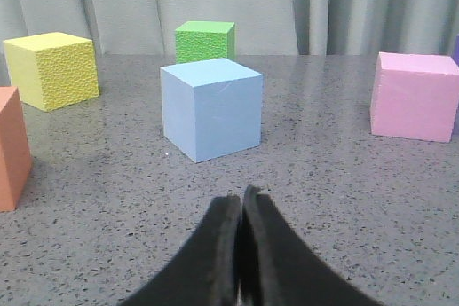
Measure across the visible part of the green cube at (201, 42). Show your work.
Physical size ≈ 7.0 cm
Edges: (175, 42), (234, 42)
Size in pixels = 234 − 175 = 59 px
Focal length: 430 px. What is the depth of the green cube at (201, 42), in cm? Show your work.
Distance from the camera = focal length × physical size ÷ size in pixels = 430 × 7.0 ÷ 59 = 51.0 cm
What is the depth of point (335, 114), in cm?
42.2
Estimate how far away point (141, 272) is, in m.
0.220
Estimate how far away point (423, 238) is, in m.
0.249
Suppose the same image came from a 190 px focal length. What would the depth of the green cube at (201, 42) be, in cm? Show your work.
Distance from the camera = focal length × physical size ÷ size in pixels = 190 × 7.0 ÷ 59 = 22.5 cm
